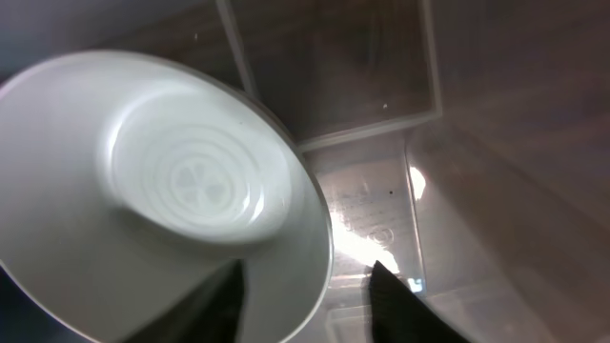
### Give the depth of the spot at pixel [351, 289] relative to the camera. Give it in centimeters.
17.3

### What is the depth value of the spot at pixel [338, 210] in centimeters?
15.4

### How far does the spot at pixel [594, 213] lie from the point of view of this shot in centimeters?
14.7

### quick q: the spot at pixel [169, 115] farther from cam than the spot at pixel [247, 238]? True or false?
False.

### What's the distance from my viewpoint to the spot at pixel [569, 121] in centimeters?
13.1

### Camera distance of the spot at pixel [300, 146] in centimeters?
14.3

